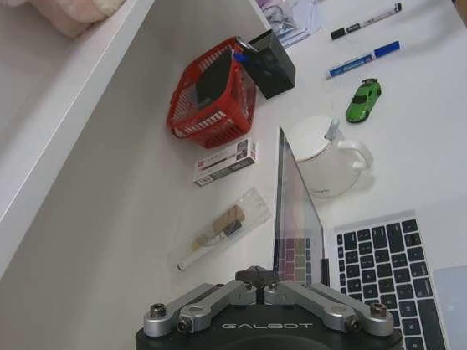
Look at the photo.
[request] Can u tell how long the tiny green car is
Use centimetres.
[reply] 8 cm
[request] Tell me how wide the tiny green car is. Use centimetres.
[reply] 4 cm
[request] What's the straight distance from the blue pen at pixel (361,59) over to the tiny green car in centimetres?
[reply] 13 cm
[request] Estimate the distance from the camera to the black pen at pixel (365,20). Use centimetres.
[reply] 70 cm
